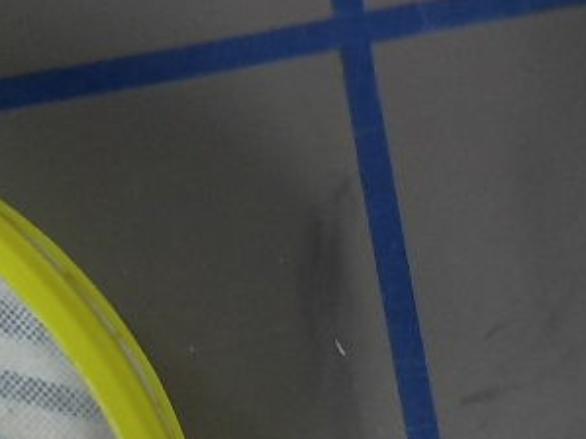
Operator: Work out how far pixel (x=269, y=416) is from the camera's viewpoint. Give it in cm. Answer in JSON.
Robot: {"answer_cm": 27.5}
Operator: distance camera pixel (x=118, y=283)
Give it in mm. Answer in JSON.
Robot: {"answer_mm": 273}
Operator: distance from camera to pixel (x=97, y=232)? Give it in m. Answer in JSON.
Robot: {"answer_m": 0.274}
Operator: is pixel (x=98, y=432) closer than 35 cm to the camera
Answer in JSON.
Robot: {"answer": true}
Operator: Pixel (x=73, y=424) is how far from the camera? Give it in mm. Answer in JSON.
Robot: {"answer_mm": 181}
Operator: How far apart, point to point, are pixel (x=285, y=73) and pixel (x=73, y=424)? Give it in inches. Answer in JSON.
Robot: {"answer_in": 5.7}
